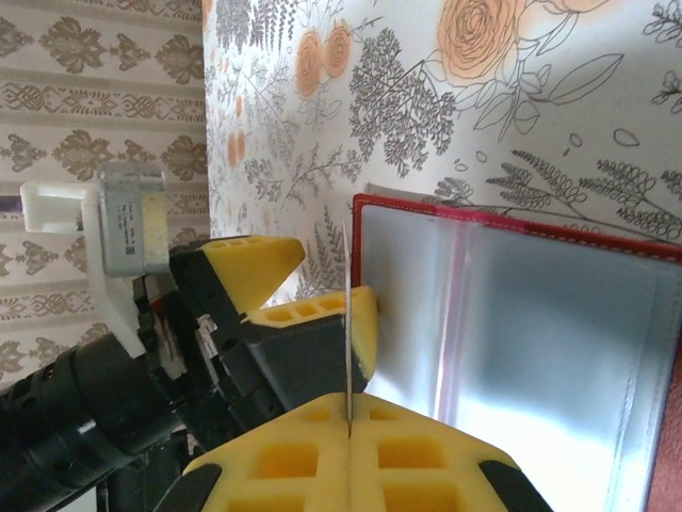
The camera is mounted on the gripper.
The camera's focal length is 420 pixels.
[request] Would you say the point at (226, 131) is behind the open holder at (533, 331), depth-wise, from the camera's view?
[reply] Yes
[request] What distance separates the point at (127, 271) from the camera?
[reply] 16.2cm
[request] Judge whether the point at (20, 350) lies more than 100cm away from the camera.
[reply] No
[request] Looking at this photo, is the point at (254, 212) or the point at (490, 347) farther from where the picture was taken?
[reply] The point at (254, 212)
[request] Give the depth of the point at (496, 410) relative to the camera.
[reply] 14.7cm
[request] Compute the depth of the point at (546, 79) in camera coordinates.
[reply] 12.0cm
